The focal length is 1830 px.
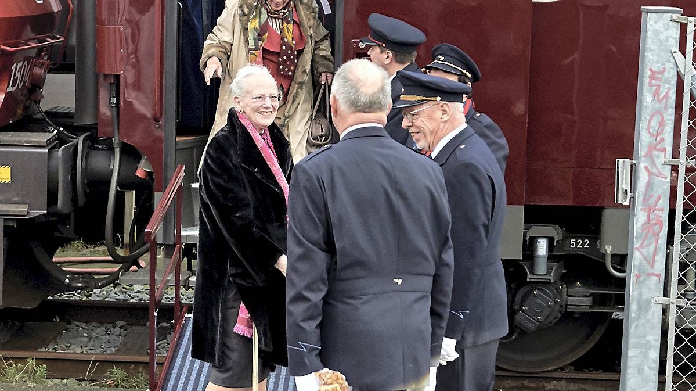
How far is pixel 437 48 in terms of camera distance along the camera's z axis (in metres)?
8.78

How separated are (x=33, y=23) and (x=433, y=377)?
5709 millimetres

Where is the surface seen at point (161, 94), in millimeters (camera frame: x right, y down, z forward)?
(-1104, -593, 10805)

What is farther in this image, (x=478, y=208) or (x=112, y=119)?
(x=112, y=119)

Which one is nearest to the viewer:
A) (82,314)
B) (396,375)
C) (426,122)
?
(396,375)

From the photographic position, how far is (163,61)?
10.7m

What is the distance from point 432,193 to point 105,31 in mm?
5291

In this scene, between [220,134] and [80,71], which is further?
[80,71]

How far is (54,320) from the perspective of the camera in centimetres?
1359

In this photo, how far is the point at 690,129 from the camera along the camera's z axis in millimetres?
10648

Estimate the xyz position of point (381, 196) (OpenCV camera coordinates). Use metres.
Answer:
(0.11, 0.00, 5.83)

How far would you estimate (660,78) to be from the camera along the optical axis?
766cm

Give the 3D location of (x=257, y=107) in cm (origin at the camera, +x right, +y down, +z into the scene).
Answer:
(-36, -35, 727)

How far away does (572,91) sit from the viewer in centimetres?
1064

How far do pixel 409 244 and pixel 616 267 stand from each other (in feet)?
19.8

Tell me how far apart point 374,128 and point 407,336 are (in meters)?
0.68

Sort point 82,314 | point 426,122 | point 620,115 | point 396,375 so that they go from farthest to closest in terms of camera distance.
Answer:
point 82,314 → point 620,115 → point 426,122 → point 396,375

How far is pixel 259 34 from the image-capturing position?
10922mm

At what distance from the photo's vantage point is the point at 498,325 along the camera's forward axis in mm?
7121

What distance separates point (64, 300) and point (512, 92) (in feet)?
15.3

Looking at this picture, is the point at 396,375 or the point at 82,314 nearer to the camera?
the point at 396,375

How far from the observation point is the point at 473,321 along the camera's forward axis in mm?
6969

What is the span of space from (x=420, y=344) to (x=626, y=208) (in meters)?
5.03
